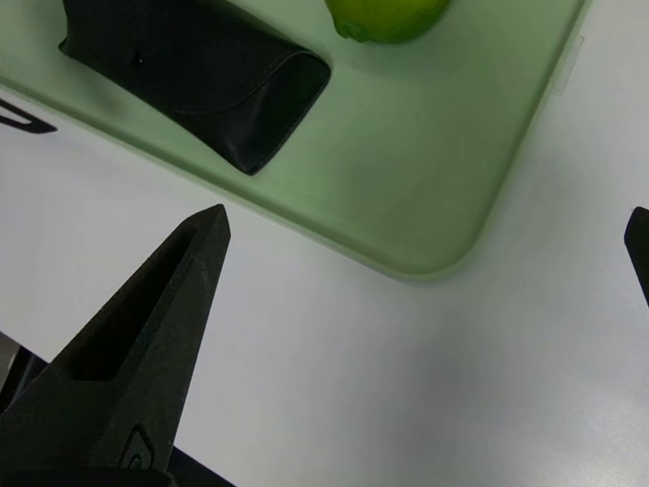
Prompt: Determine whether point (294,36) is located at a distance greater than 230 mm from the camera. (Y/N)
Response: Y

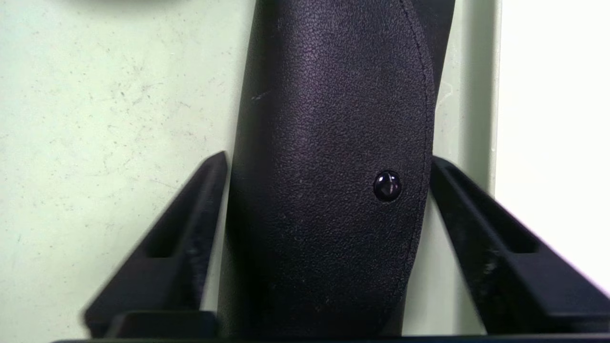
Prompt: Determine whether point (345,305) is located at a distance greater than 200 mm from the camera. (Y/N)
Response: N

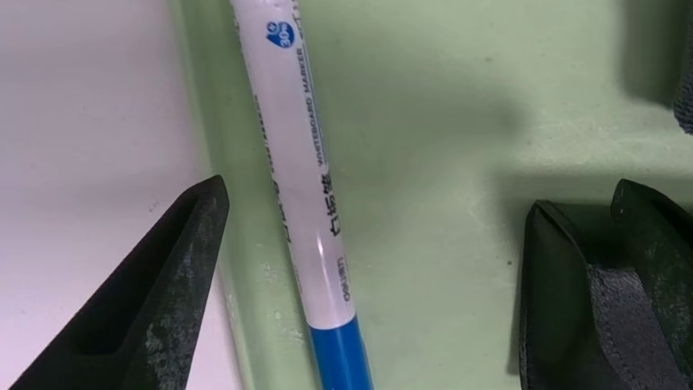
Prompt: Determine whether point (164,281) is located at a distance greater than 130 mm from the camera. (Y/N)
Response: N

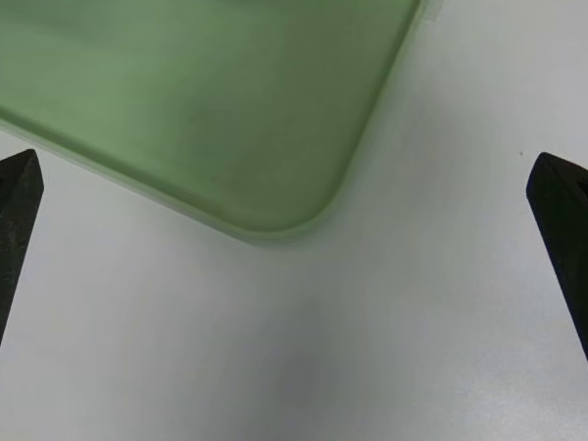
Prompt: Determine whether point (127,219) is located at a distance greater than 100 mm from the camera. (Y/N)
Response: Y

